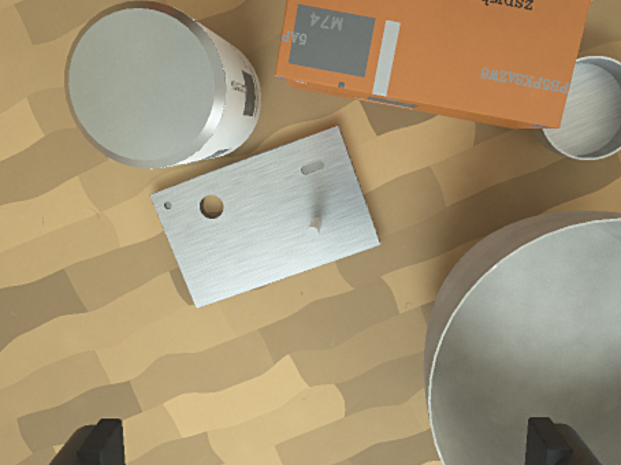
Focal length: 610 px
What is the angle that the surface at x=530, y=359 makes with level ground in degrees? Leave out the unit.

0

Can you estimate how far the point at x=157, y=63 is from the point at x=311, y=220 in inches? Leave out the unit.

5.6

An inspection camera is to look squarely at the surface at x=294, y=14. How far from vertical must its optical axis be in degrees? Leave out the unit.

0

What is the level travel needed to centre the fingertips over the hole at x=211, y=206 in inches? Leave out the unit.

3.5

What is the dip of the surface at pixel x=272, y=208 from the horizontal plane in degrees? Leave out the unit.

0

